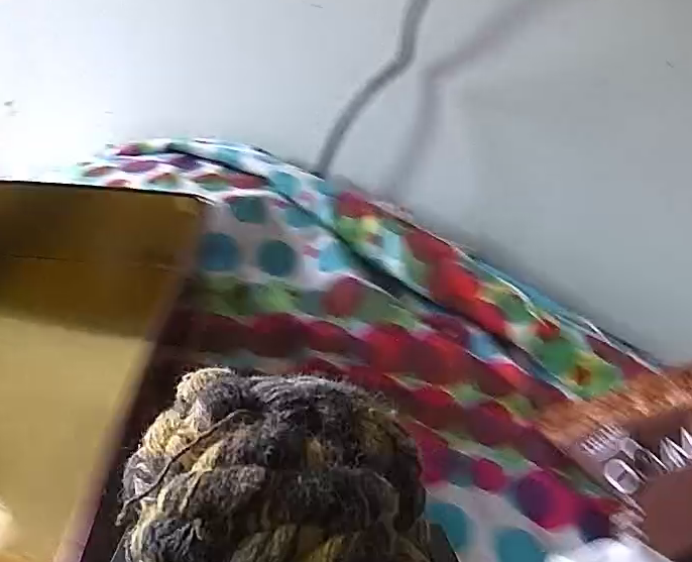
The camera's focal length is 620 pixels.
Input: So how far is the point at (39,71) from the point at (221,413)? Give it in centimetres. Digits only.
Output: 59.8
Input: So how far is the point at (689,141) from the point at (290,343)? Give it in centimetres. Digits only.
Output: 25.0
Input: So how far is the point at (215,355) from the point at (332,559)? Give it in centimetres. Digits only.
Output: 21.9
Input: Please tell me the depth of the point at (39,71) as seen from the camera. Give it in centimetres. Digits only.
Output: 55.4
